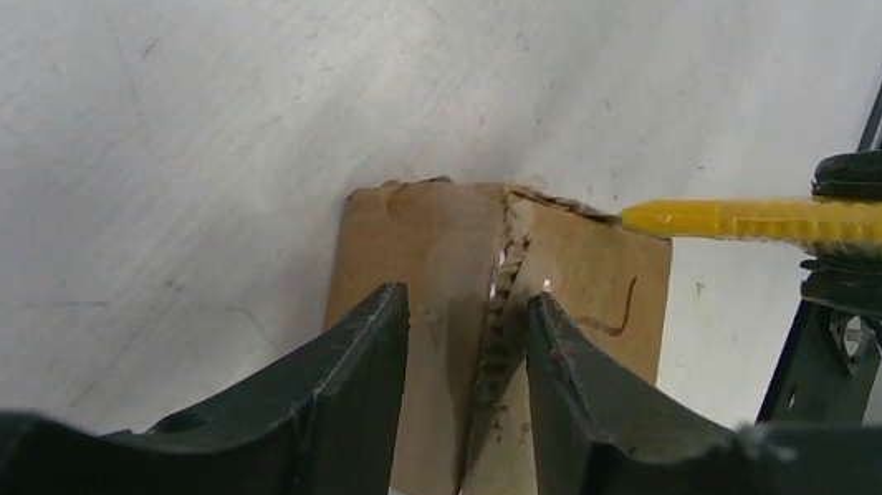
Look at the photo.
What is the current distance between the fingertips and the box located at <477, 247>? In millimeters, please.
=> 14 mm.
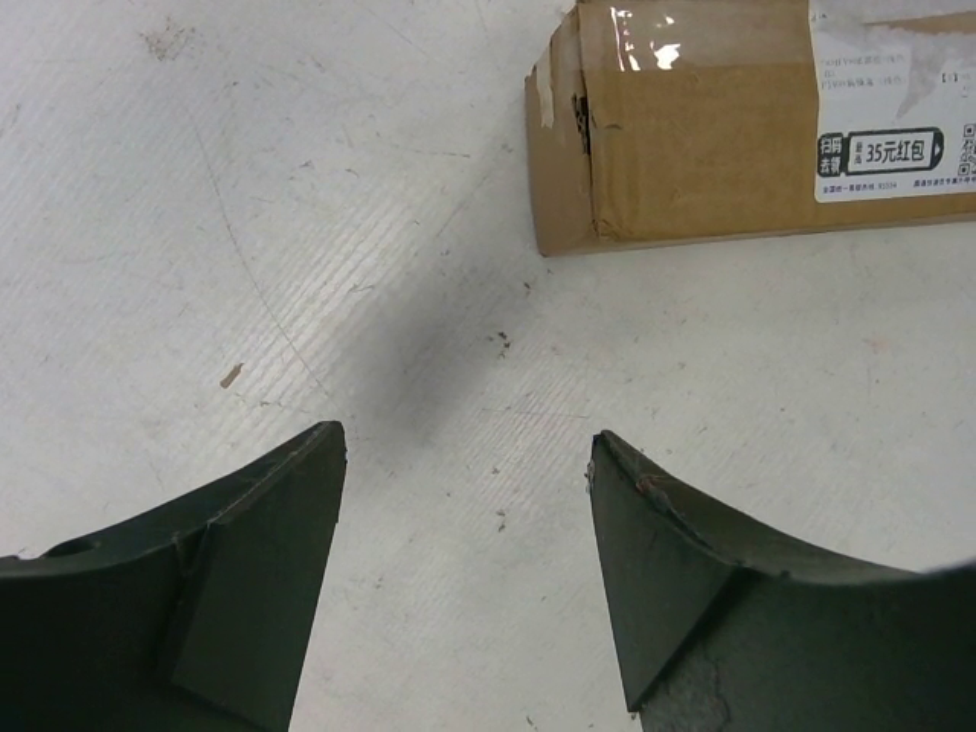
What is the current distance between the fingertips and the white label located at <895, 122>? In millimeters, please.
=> 171 mm.
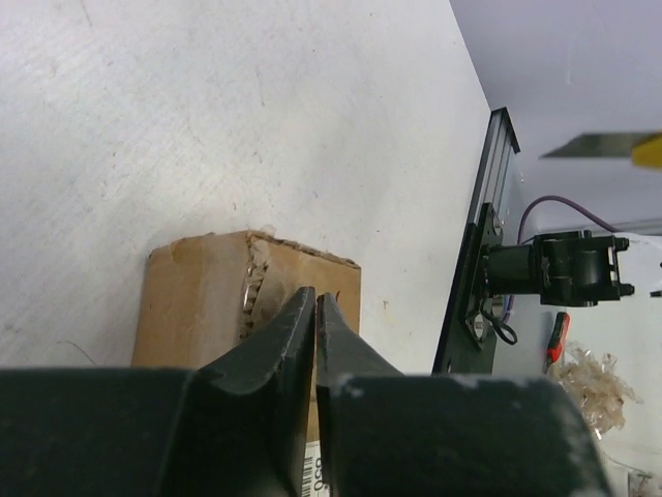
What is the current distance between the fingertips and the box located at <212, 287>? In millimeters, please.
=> 40 mm.
